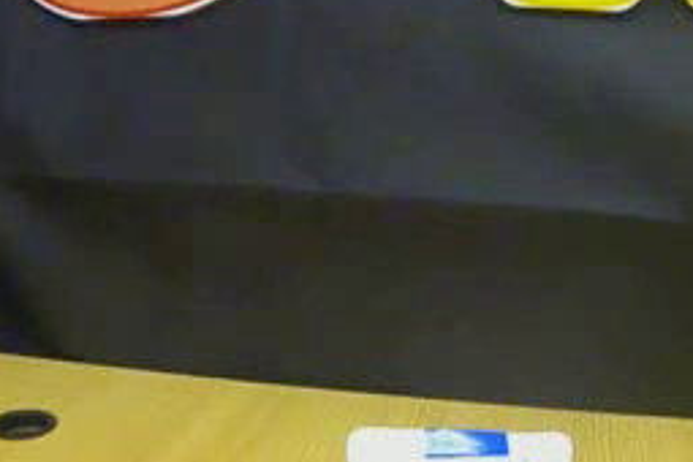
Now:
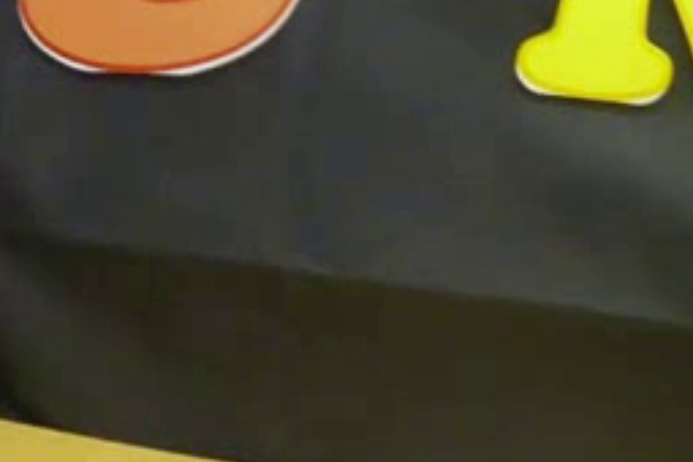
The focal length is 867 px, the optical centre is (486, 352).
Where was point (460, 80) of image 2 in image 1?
[441, 0]
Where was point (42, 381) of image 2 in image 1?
[64, 317]
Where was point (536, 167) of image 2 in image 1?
[521, 78]
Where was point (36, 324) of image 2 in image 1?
[55, 263]
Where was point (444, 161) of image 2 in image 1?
[430, 80]
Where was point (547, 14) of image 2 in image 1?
out of view
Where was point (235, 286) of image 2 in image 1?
[240, 213]
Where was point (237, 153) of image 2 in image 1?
[232, 87]
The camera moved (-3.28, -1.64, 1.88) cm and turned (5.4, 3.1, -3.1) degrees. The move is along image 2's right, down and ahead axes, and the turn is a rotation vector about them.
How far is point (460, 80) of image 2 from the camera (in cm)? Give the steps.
In image 1: (441, 0)
Lens distortion: too large to triangulate
Estimated depth ≈ 59.4 cm
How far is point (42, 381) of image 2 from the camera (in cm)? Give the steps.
In image 1: (64, 317)
Lens distortion: too large to triangulate
Estimated depth ≈ 64.1 cm
